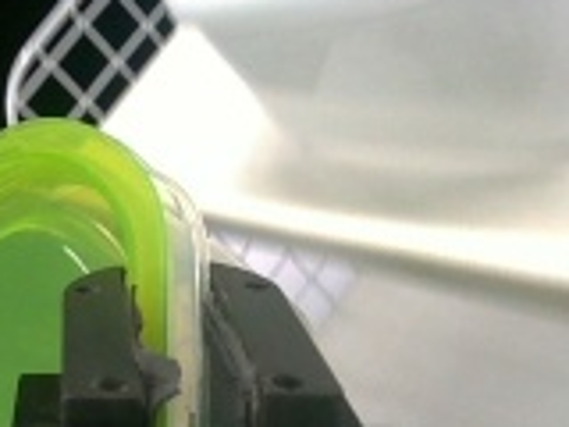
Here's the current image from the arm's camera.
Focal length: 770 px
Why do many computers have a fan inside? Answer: The fan moves air over the hot parts to keep them from overheating.
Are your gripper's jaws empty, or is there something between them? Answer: Something is between them
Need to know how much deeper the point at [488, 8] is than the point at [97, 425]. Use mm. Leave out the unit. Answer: 93
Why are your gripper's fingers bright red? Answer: My gripper's fingers aren't red; they are dark grey or black.
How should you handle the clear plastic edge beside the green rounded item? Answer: Gently, without squeezing too hard
